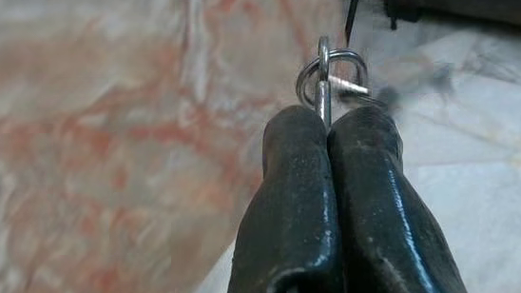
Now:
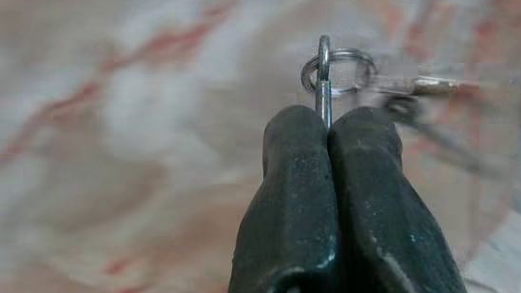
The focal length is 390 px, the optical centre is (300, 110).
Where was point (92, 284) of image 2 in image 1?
out of view
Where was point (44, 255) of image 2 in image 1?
out of view
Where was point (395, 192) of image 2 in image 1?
on the gripper
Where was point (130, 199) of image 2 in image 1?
out of view
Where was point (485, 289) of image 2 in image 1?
hidden
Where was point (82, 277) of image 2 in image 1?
out of view
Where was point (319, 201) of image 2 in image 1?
on the gripper
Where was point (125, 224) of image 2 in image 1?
out of view
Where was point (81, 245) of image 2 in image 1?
out of view
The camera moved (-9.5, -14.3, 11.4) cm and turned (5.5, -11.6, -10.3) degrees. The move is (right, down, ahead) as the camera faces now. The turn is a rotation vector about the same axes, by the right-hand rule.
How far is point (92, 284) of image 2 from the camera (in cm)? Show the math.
Match in image 1: out of view, so can't triangulate
Depth by eye ≈ 22.8 cm
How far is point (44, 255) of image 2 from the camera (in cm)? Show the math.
Match in image 1: out of view, so can't triangulate
Depth by eye ≈ 20.4 cm
